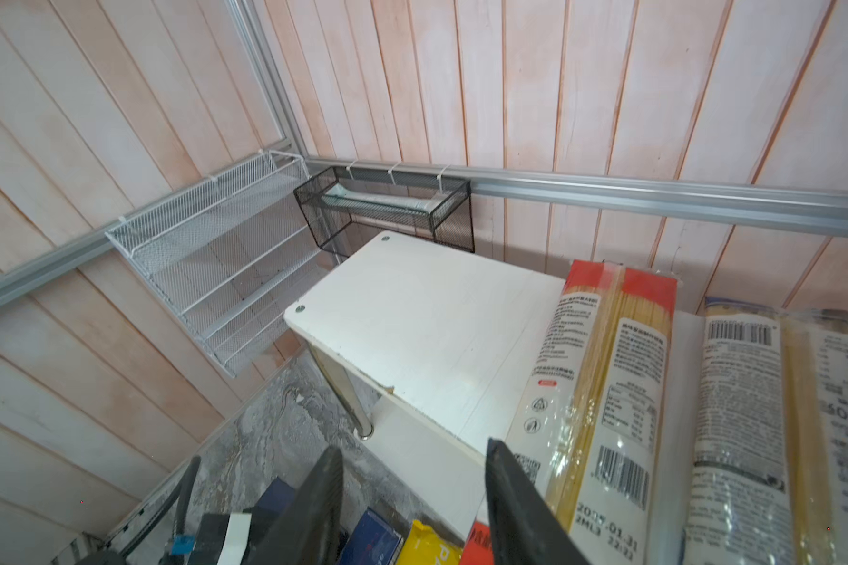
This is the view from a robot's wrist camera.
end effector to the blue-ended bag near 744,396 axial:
8 centimetres
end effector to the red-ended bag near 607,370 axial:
11 centimetres
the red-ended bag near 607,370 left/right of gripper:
Right
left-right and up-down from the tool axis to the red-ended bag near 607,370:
Right by 14 centimetres and down by 7 centimetres
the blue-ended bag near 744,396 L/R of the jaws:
Right
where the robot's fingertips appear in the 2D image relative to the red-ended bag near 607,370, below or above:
Below
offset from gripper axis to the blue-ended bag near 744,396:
Right by 21 centimetres and down by 6 centimetres
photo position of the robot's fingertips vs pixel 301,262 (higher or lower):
Lower
